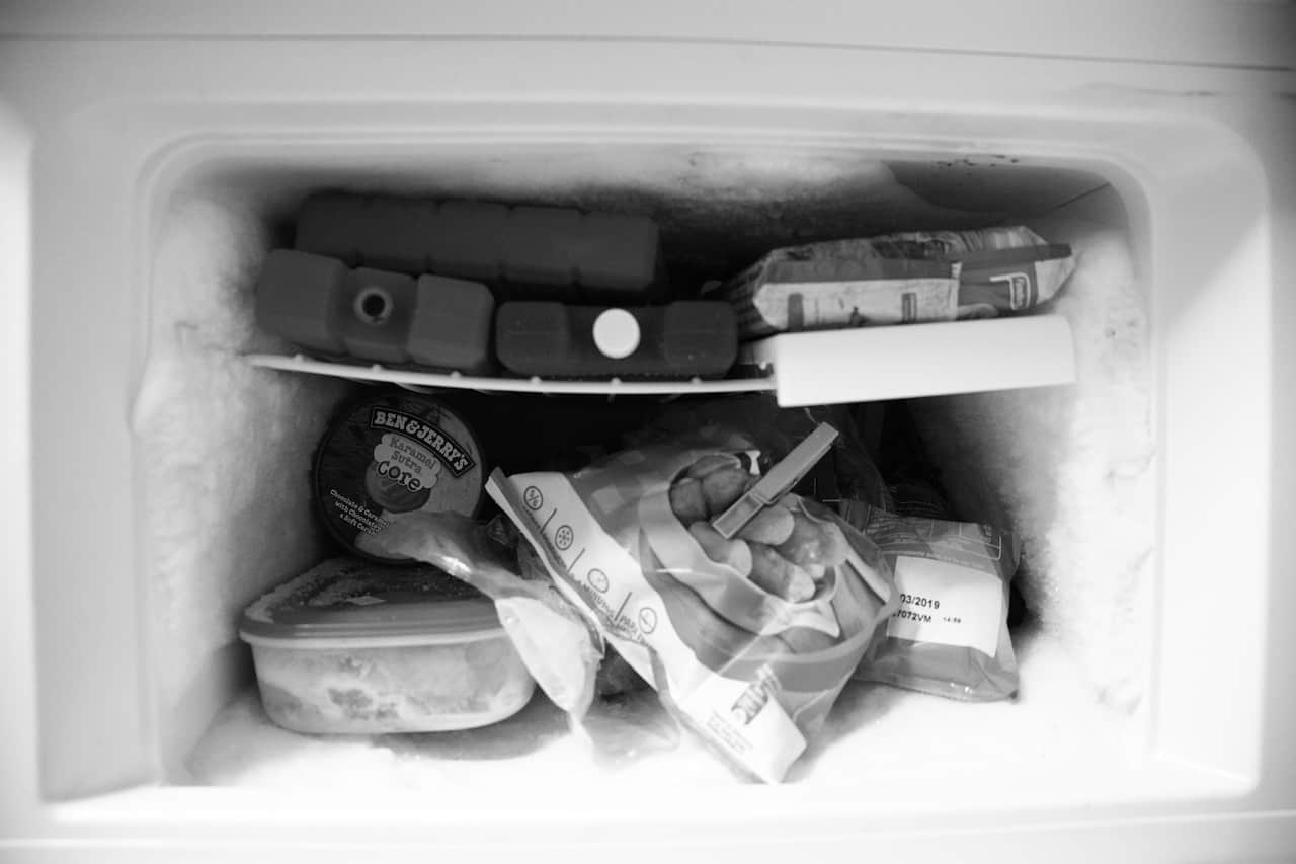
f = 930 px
The camera's distance to the frozen food bag at 709,586 comes out to 0.459 metres.
Relative to the camera, the textured plastic lid at 371,608 sits at a depth of 0.462 metres.
The distance from the frozen food bag at 709,586 to the textured plastic lid at 371,608 is 0.168 metres.
